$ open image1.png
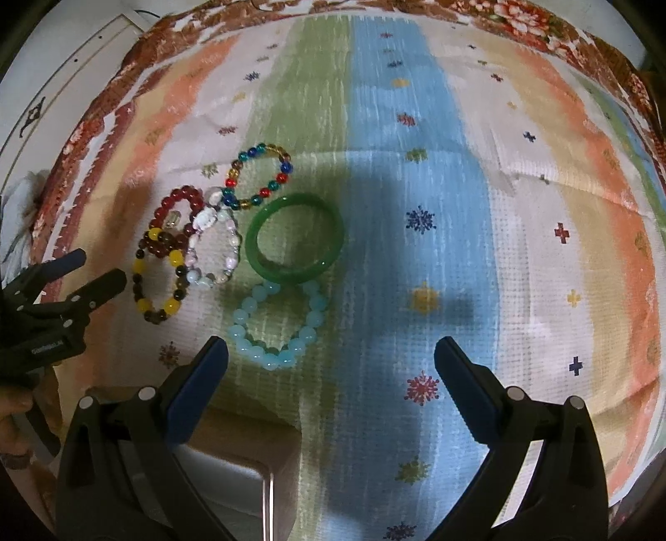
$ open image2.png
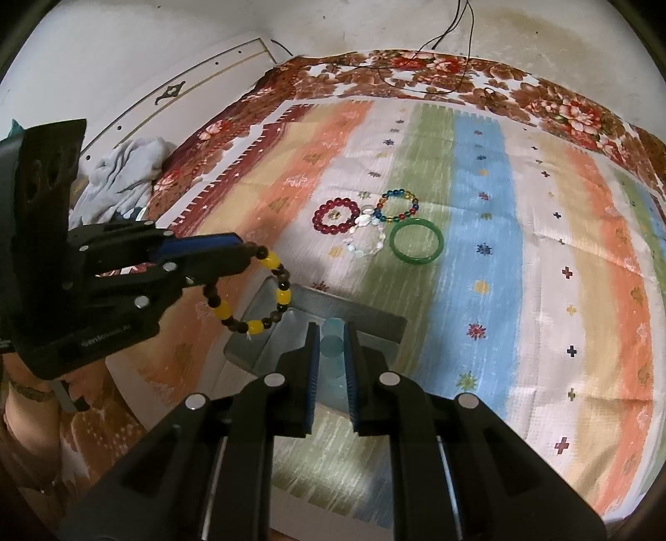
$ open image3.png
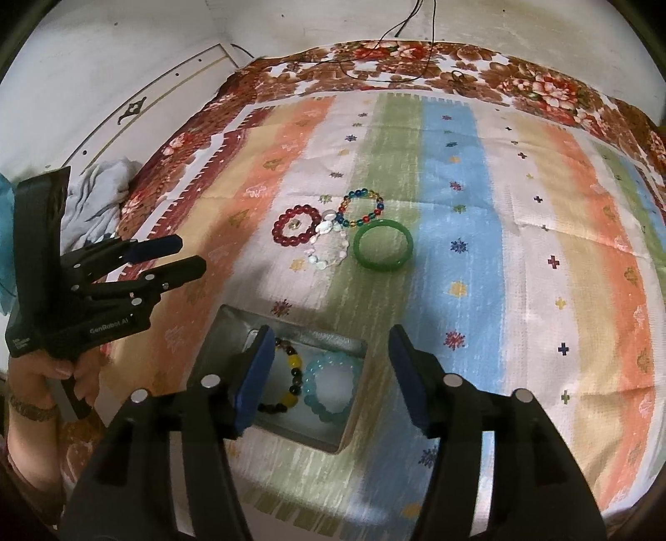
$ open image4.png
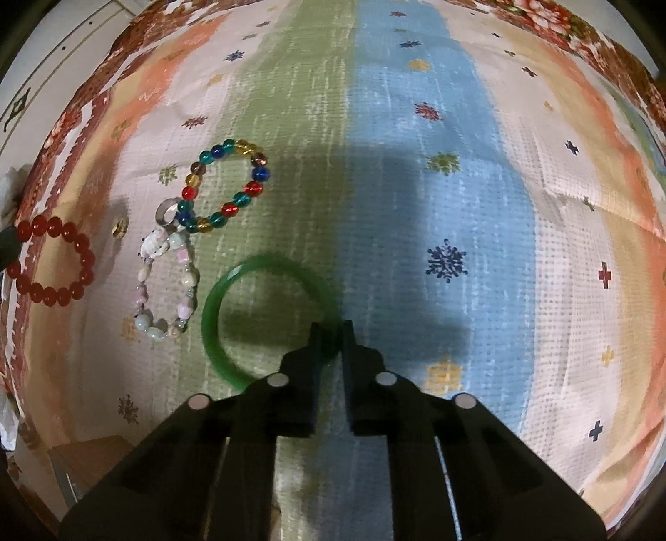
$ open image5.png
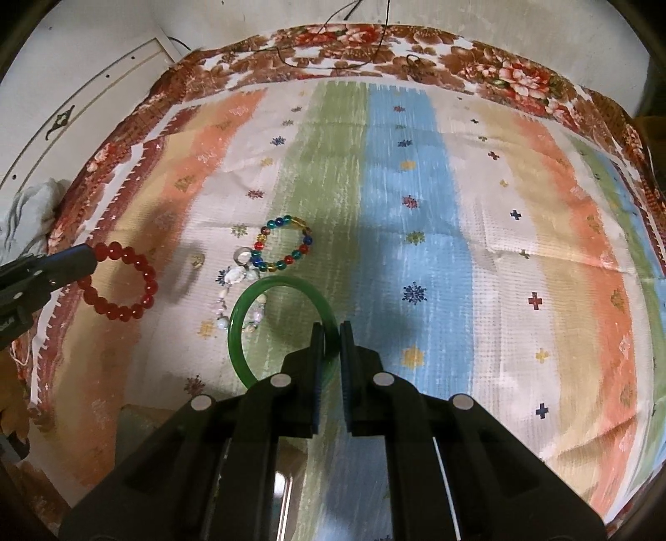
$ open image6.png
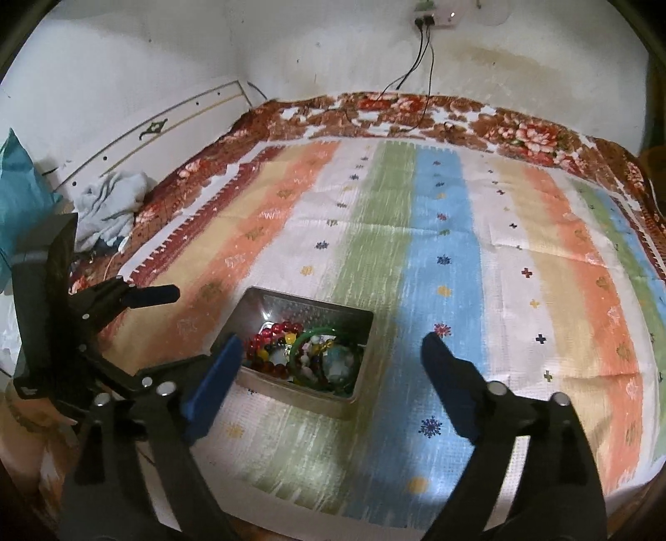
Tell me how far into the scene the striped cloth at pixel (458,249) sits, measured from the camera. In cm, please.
36.3
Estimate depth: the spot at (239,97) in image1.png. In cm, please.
25.1
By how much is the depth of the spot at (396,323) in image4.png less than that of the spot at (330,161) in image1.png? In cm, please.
8.5
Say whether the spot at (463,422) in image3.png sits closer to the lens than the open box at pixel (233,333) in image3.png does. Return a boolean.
true
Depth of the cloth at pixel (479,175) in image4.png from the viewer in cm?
13.0
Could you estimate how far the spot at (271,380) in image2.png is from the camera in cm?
7.8
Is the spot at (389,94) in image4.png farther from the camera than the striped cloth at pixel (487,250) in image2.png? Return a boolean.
false
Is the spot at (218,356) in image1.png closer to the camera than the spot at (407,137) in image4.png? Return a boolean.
true
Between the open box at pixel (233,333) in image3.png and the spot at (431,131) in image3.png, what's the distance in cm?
48.1
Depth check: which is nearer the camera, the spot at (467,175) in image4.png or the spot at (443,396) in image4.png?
spot at (443,396) in image4.png
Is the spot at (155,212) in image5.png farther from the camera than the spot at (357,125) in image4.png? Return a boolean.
true
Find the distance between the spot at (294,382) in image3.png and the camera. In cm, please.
23.9
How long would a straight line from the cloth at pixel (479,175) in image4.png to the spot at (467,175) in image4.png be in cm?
0.8
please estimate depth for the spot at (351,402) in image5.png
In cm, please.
7.3
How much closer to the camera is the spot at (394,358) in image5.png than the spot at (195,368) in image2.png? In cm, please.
6.9
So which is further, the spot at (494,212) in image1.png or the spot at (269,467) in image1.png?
spot at (494,212) in image1.png
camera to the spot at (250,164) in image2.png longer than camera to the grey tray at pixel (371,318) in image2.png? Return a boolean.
true
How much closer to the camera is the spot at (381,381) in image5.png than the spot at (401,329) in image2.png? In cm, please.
12.2
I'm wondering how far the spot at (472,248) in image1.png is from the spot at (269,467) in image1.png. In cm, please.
18.6
